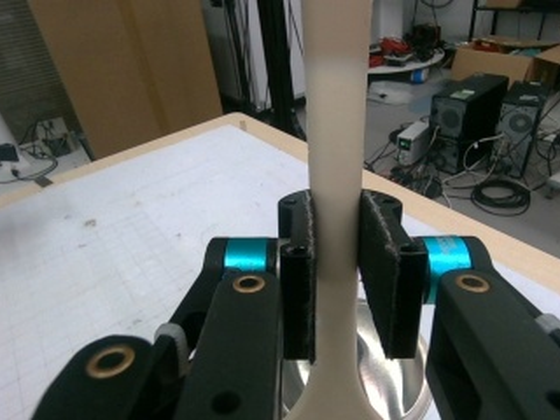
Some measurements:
Prompt: Of the spot at (405,70) and the spot at (170,256), is the latter farther from the camera?
(A) No
(B) Yes
Response: A

Prompt: Give me the depth of the spot at (420,270).
(A) 74 mm
(B) 35 mm
Response: A

Prompt: Which is the more distant of the spot at (300,287) and the spot at (137,235)?
(A) the spot at (137,235)
(B) the spot at (300,287)
Response: A

Prompt: Need depth of the spot at (275,214) from the camera.
(A) 333 mm
(B) 207 mm
(C) 536 mm
Response: C

